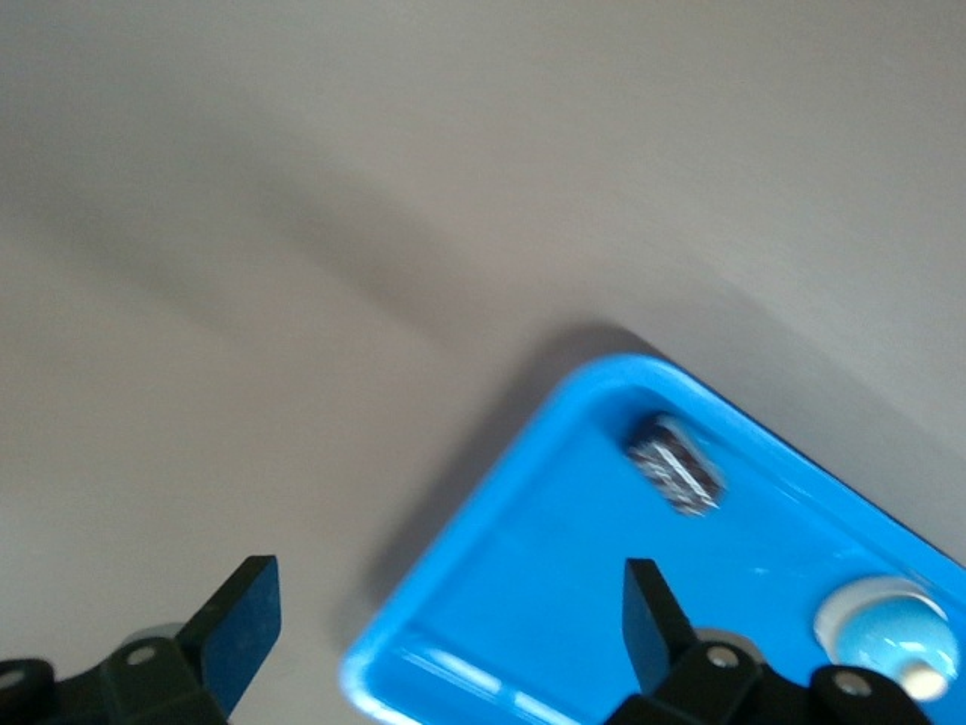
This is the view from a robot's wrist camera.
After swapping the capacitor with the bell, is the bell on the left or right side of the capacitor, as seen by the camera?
left
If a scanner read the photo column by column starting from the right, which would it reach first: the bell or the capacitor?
the bell
